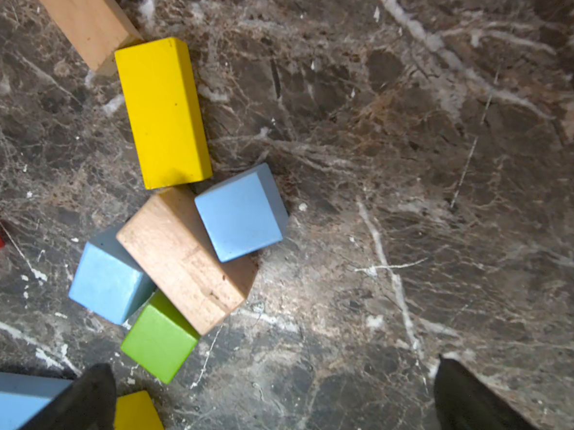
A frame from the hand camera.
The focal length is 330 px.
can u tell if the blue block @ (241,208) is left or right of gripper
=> Left
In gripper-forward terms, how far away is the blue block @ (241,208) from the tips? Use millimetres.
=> 57mm
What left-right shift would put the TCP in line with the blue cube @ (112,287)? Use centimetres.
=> 7.6cm to the left
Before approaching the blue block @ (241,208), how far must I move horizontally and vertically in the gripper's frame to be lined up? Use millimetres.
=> 14mm to the left, 21mm up
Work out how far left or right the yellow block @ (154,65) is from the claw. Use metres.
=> 0.054m to the left
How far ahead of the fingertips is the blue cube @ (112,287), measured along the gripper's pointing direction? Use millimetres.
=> 54mm
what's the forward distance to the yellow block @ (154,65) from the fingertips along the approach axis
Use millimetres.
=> 90mm
